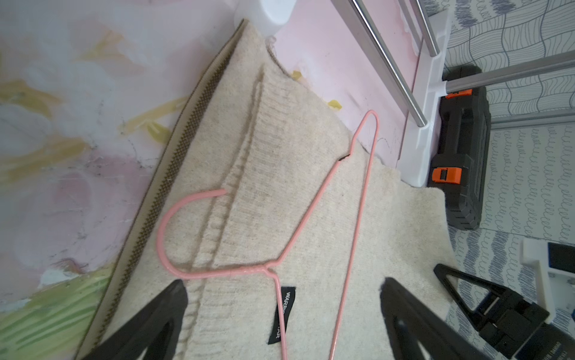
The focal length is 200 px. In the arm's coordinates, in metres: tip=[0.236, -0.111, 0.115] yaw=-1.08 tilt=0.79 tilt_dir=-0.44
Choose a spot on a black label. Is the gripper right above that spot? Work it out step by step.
Black label: at (288, 290)
Where the gripper would land: (221, 243)
Error right in the picture ≈ 0.065 m
Error up in the picture ≈ -0.057 m
Picture right, in the arm's axes = (cos(yaw), sin(yaw)) = (cos(-1.08), sin(-1.08)) = (0.471, -0.882)
Picture up, in the arm's axes = (-sin(yaw), cos(yaw)) = (0.882, 0.471)
Move = error right × picture right + error up × picture up = 0.065 × (0.471, -0.882) + (-0.057) × (0.882, 0.471) = (-0.020, -0.084) m
Goal = tip + move = (0.236, -0.111) + (-0.020, -0.084) = (0.216, -0.195) m
Length of the move = √((-0.020)² + (-0.084)²) = 0.086 m
Lined up (within 0.02 m)? 0.086 ≥ 0.02, so no
